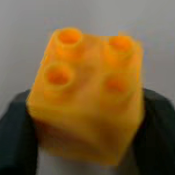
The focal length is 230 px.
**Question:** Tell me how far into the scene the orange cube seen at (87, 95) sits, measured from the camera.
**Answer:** around 6.9 centimetres

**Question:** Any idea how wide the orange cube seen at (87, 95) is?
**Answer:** around 3.5 centimetres

